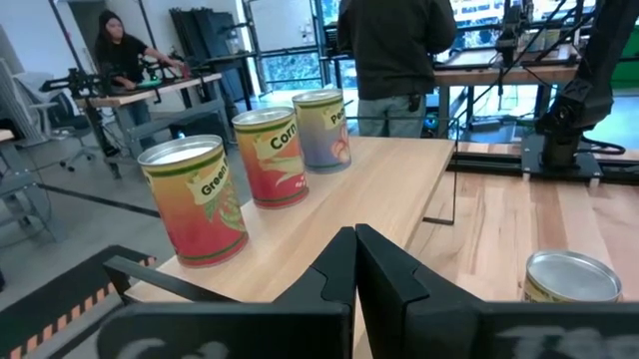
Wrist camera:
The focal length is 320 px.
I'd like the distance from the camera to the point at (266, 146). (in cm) Around 32.8 cm
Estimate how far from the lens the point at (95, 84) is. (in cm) Around 288.2 cm
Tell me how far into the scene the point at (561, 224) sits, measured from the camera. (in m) Around 0.500 m
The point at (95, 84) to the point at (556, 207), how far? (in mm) Around 3510 mm
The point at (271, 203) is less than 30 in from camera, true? Yep
